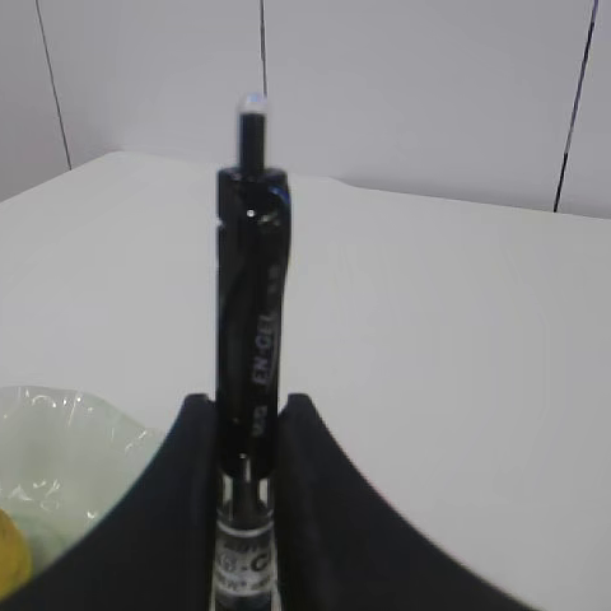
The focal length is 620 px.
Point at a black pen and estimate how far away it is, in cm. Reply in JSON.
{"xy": [253, 191], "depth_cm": 9.9}
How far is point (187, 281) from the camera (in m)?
0.672
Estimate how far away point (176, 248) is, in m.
0.746
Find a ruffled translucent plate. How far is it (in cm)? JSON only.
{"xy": [47, 455], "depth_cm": 42.0}
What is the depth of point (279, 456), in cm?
10.0
